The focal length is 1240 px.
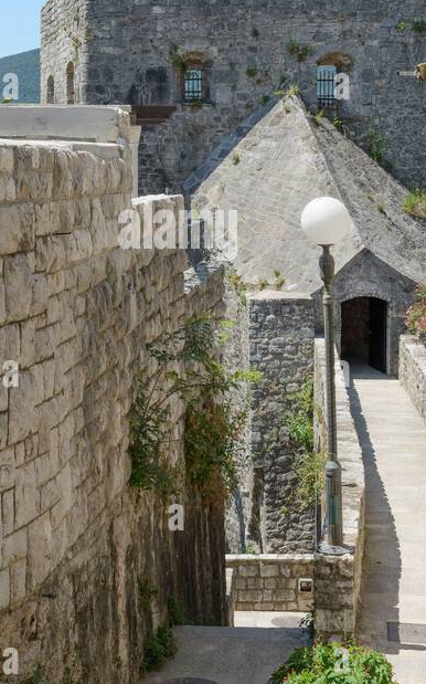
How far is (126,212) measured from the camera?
7.83m

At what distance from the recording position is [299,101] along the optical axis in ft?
92.2

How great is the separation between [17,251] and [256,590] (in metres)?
9.04

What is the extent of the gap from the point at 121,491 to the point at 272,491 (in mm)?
9724

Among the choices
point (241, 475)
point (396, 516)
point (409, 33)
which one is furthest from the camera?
point (409, 33)

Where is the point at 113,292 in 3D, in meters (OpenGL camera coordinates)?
(-0.61, 0.30, -7.50)

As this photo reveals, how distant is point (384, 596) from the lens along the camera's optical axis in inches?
448

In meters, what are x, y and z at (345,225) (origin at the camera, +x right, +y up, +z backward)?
(0.97, 0.85, -9.08)

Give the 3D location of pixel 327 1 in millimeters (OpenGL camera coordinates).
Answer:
(2698, 8024, -29005)

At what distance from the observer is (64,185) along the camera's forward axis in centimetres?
613

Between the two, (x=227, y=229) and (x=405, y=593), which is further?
(x=227, y=229)

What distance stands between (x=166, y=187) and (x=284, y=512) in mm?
14472

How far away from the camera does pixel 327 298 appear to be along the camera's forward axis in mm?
9877

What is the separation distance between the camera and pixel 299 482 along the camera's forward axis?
17358 mm

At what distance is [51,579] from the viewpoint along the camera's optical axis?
20.5 feet

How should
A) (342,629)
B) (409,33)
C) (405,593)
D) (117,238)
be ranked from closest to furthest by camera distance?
(117,238)
(342,629)
(405,593)
(409,33)

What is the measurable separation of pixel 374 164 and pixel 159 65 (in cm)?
562

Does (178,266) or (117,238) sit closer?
(117,238)

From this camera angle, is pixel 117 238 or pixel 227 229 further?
pixel 227 229

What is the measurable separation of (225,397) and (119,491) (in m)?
5.17

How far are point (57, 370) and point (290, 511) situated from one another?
38.0ft

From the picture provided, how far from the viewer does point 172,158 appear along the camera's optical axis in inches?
1181

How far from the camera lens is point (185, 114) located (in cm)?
2945
